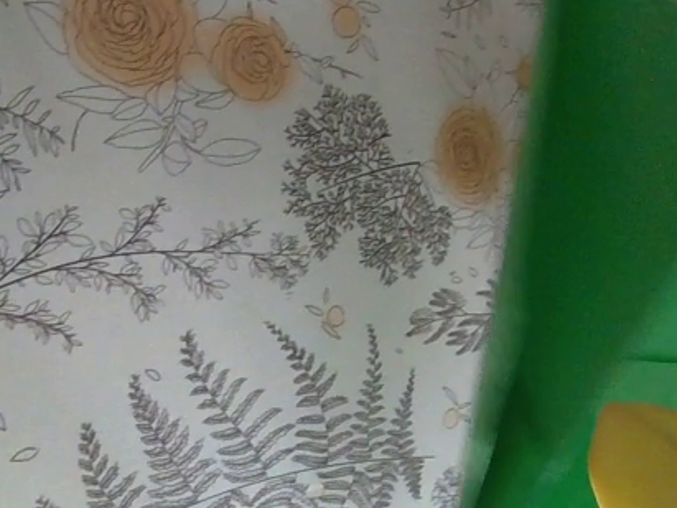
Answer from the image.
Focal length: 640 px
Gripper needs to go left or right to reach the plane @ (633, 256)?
right
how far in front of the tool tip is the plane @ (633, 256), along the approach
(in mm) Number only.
40
